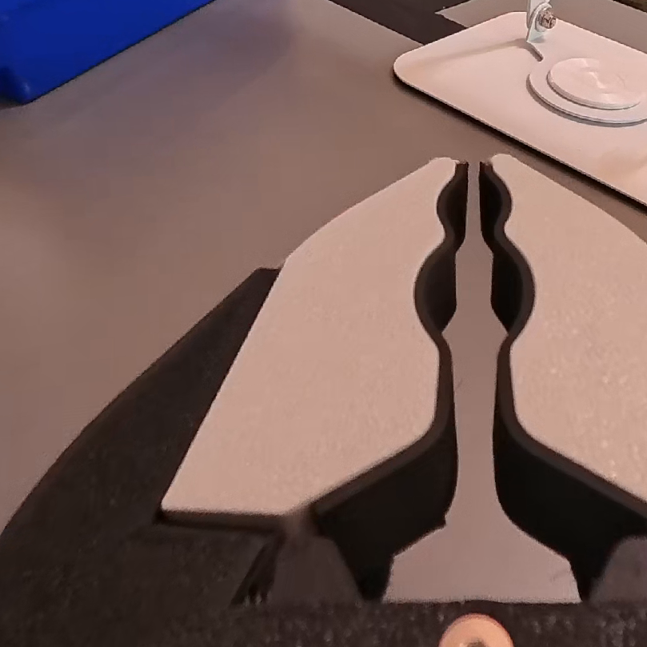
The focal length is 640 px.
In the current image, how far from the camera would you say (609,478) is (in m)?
0.07

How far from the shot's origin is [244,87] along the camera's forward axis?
382 mm

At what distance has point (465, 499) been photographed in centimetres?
20.8

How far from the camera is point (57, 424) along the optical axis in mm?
239

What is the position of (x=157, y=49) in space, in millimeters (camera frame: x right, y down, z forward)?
(-99, -175, 416)

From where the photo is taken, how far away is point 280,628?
59 millimetres

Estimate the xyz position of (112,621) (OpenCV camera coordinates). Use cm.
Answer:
(-1.6, 2.4, 6.6)

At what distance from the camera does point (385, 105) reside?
1.204 feet

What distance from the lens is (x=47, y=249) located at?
0.29 m

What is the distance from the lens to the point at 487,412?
8.95 inches

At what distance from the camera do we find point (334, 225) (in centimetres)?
10.6

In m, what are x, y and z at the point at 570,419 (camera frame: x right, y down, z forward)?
(0.028, 0.011, 0.071)
